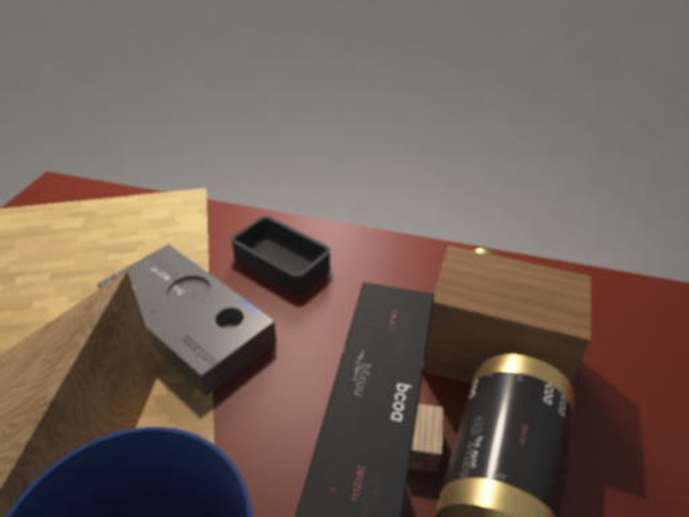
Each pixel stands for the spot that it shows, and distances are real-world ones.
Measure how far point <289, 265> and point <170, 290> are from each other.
112 mm

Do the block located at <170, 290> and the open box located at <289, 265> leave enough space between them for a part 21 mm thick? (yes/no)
yes

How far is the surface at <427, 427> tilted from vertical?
90 deg

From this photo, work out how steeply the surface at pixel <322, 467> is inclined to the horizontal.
0 deg

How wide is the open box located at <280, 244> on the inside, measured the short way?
44 mm

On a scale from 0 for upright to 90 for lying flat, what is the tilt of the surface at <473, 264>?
90 deg

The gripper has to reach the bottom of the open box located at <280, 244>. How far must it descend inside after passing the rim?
20 mm

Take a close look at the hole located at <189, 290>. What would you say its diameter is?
36 mm

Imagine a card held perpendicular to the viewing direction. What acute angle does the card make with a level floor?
49 deg

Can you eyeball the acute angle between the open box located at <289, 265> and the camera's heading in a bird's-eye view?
53 deg

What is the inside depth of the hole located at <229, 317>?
13 mm

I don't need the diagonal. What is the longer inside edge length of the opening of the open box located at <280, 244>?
80 mm

